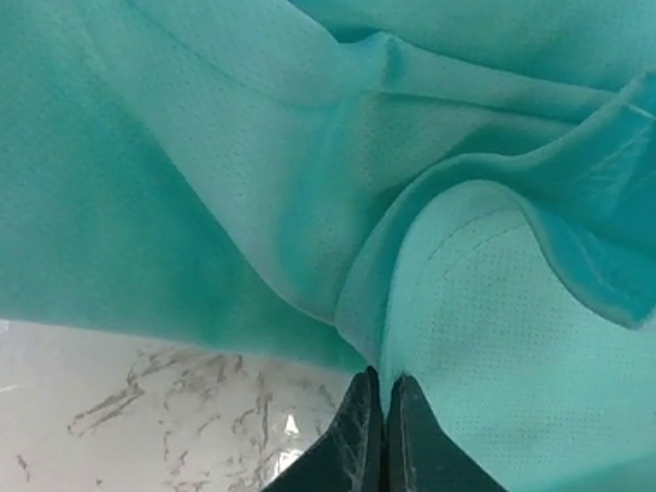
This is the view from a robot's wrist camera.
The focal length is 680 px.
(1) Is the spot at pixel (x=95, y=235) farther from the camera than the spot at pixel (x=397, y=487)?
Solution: Yes
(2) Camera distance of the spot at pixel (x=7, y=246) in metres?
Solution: 0.135 m
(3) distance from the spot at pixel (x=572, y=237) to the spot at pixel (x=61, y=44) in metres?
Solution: 0.097 m
